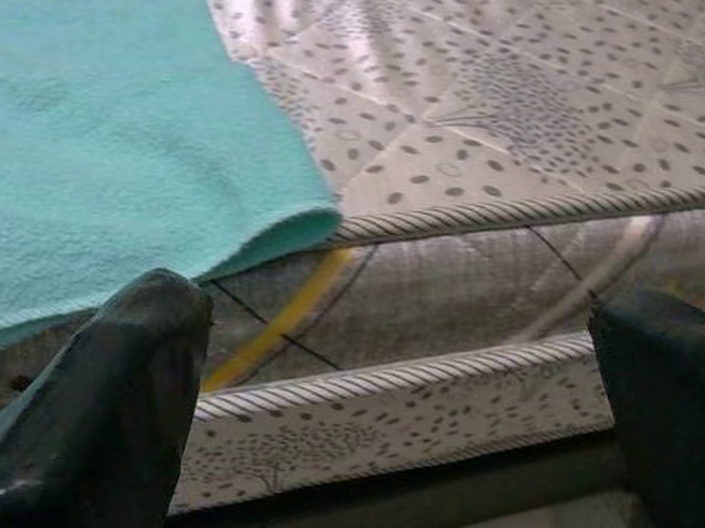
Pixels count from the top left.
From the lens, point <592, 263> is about 0.283m away.
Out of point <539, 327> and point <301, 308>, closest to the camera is point <301, 308>.
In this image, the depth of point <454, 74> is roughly 0.337m.
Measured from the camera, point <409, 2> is 0.384m away.
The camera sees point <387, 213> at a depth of 0.260m.
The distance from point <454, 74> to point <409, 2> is 0.080m.
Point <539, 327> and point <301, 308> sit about 0.125m from each other.
